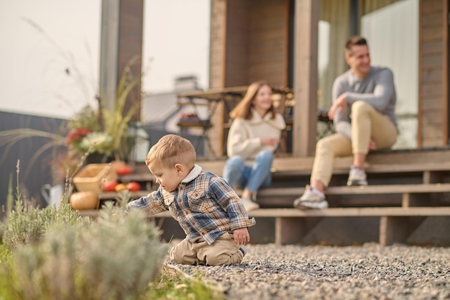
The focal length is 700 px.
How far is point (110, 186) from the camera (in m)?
6.602
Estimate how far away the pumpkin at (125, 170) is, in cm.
690.6
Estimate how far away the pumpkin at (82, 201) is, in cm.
648.0
